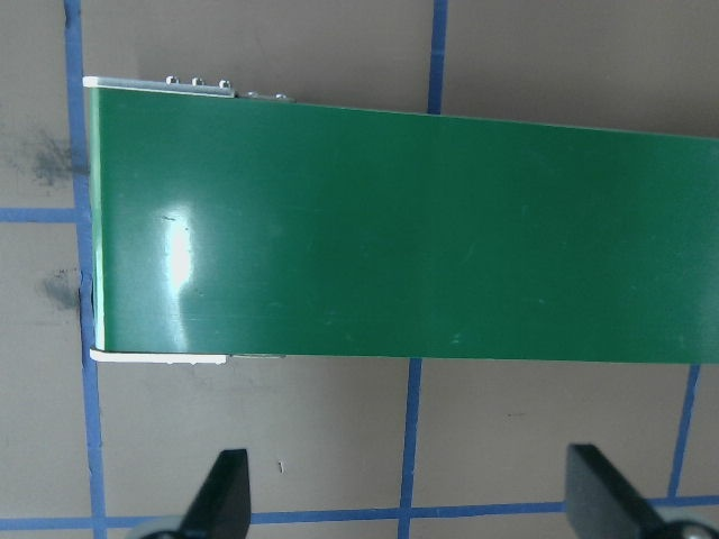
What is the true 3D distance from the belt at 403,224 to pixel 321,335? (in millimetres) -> 84 millimeters.
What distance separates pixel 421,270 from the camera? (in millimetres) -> 319 millimeters.
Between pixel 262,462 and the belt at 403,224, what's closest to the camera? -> The belt at 403,224.
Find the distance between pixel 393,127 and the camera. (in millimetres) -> 302 millimeters.
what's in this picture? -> An empty green conveyor belt seen from above, over a beige surface marked with a grid of blue tape, with dark gripper fingers at the bottom edge.
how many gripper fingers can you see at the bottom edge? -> two gripper fingers
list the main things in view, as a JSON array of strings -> ["green conveyor belt", "blue tape lines", "beige floor", "gripper fingers", "bolts"]
